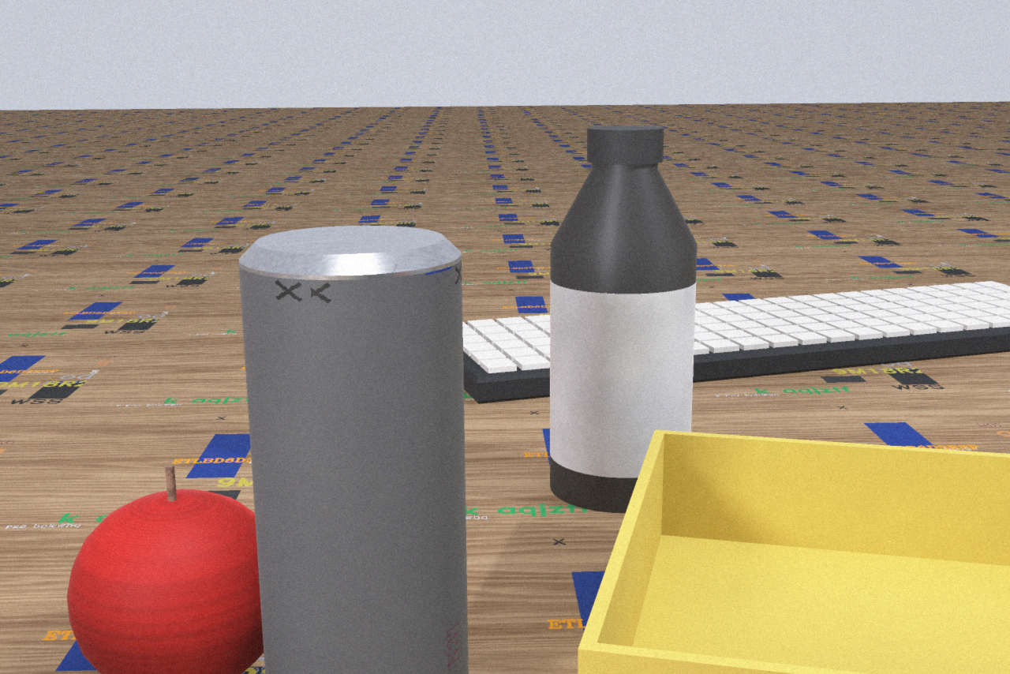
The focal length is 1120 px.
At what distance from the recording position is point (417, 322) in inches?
9.98

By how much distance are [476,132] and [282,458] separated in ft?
8.713

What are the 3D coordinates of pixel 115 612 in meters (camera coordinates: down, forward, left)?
(0.072, 0.295, 0.102)

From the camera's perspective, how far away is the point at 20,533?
1.417 ft

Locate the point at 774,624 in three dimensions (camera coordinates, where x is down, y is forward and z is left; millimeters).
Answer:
(90, 352, -84)

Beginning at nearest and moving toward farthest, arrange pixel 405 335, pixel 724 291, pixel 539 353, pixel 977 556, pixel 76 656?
1. pixel 405 335
2. pixel 76 656
3. pixel 977 556
4. pixel 539 353
5. pixel 724 291

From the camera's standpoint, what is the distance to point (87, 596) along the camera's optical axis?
299 millimetres

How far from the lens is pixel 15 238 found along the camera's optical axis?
1.164m

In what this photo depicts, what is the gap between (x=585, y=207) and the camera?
0.435 m

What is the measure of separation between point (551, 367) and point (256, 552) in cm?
17.7

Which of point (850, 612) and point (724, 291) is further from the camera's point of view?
point (724, 291)

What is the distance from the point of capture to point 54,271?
38.46 inches

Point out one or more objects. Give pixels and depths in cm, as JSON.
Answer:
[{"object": "keyboard", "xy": [770, 336], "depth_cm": 65.9}]

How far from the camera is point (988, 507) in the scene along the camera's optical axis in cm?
38.8

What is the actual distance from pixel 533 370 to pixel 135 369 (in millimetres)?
241

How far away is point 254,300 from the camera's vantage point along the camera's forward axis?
25.5 cm

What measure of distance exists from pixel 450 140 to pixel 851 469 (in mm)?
2225

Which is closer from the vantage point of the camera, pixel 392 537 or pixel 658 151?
pixel 392 537
